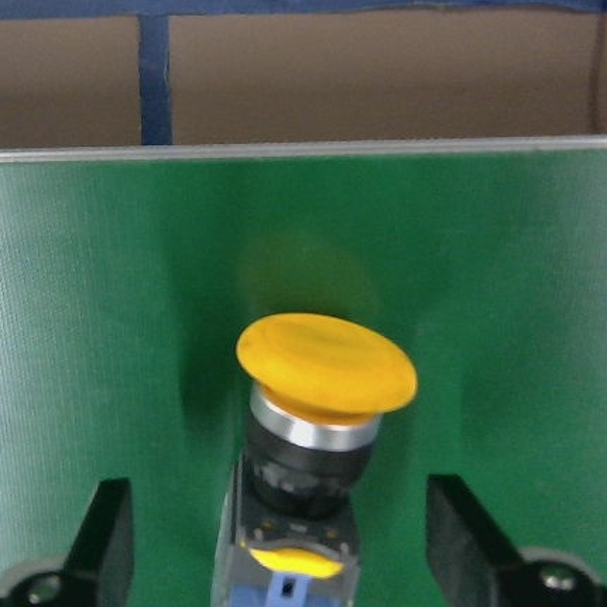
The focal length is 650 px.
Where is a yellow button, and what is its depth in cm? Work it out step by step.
Pixel: (325, 367)
Opposite edges: (243, 368), (412, 368)
Apparent size = 412 - 243 = 169 px
Actual size ~ 3.9 cm
Depth = focal length * actual size / apparent size = 650 * 3.9 / 169 = 15.0 cm
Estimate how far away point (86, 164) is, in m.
0.15
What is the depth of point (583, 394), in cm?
16.7
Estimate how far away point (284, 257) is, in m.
0.16
